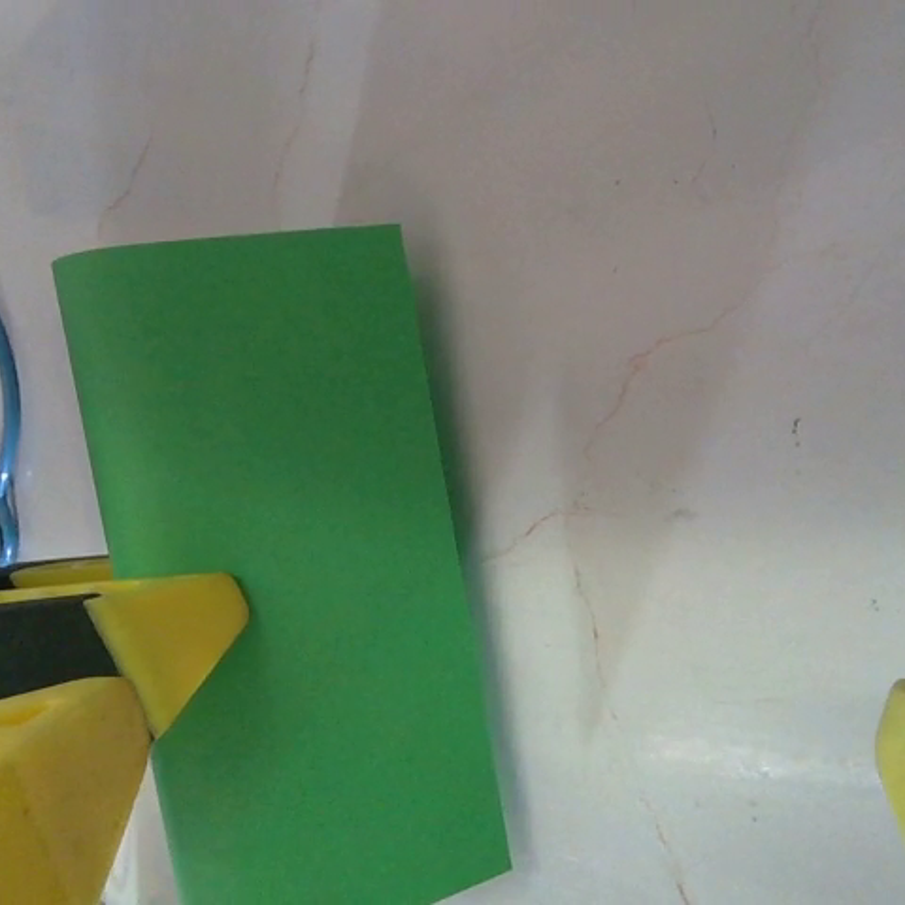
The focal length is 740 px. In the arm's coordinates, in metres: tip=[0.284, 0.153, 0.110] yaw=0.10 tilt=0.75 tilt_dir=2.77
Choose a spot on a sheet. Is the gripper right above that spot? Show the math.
Sheet: at (279, 566)
Spot straight below the gripper: (787, 552)
Offset right in the image ≈ -0.116 m
Offset up in the image ≈ -0.013 m
Image right, in the arm's axes = (cos(yaw), sin(yaw)) = (cos(0.10), sin(0.10)) = (0.995, 0.100)
Image up, in the arm's axes = (-sin(yaw), cos(yaw)) = (-0.100, 0.995)
Move = offset right * image right + offset up * image up = -0.116 * (0.995, 0.100) + (-0.013) * (-0.100, 0.995) = (-0.114, -0.025) m
New position = tip + move = (0.284, 0.153) + (-0.114, -0.025) = (0.170, 0.128) m
Distance to move = sqrt((-0.114)^2 + (-0.025)^2) = 0.117 m
Lined up (within 0.02 m)? 0.117 >= 0.02, so no
